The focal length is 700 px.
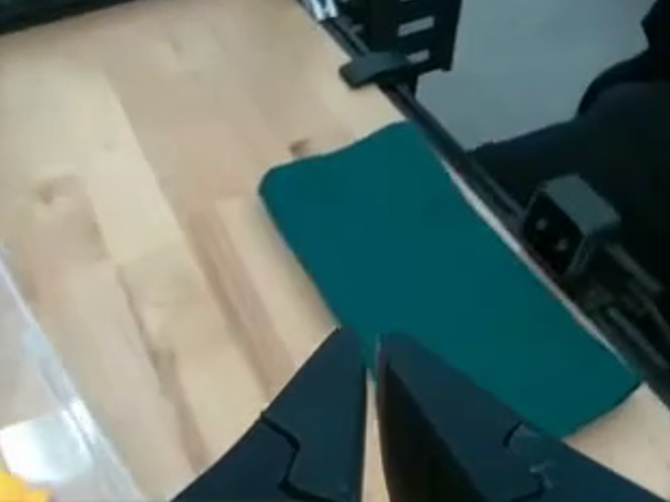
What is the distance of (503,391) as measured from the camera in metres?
0.338

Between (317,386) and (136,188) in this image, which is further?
(136,188)

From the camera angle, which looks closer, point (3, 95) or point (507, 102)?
point (3, 95)

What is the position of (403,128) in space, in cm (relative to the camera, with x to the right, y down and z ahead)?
(4.4, -8.0, 45.8)

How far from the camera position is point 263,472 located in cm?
6.3

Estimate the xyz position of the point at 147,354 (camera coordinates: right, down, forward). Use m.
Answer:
(-0.102, 0.056, 0.376)

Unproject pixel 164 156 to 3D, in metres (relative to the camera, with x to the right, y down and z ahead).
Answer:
(-0.118, -0.066, 0.479)

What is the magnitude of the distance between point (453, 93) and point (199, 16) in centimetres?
134.8

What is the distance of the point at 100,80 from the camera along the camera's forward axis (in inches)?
21.12

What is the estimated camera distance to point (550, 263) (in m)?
0.398

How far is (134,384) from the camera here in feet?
1.194

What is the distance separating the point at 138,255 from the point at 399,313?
163 millimetres

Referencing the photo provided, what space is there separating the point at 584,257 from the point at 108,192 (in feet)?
0.976

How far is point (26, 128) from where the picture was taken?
1.639ft

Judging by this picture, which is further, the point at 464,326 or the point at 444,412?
the point at 464,326

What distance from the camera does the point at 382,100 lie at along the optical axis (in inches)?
20.48

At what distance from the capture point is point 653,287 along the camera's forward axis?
36.0cm

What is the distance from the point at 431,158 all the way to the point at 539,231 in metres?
0.084

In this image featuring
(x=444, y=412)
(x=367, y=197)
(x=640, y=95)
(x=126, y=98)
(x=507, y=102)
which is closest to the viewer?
(x=444, y=412)

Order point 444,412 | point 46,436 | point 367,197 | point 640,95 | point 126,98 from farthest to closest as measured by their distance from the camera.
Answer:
point 640,95
point 126,98
point 367,197
point 46,436
point 444,412

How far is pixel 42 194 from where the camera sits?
455 millimetres

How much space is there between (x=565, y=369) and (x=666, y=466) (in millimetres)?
60

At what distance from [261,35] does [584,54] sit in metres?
1.632
